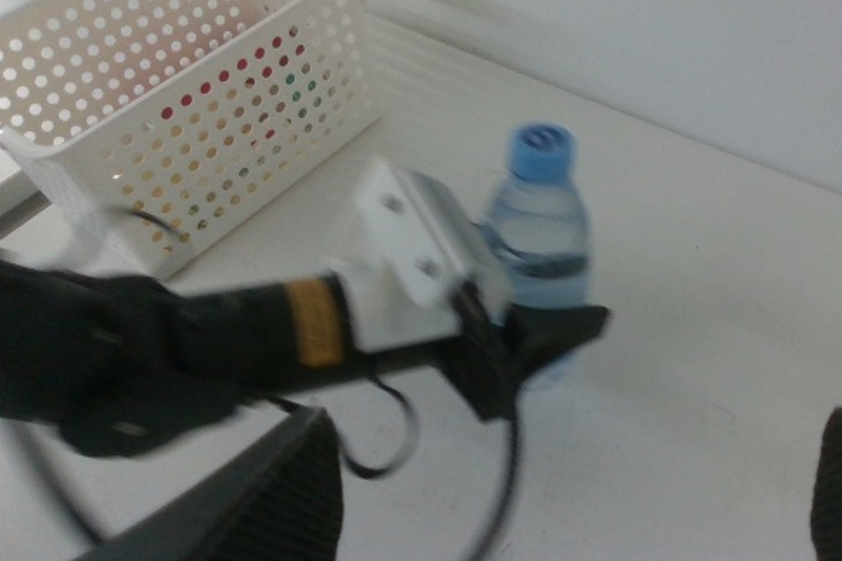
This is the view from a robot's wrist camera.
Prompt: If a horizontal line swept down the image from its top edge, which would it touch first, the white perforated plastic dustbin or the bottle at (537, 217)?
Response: the white perforated plastic dustbin

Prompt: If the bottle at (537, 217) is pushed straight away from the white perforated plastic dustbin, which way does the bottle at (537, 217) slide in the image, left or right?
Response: right

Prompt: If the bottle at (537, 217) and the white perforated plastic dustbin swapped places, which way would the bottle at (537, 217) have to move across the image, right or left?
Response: left

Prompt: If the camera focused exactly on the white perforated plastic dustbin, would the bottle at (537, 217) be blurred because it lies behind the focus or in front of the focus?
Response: in front of the focus

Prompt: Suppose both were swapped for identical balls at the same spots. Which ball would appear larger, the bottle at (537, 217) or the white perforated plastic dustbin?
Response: the bottle

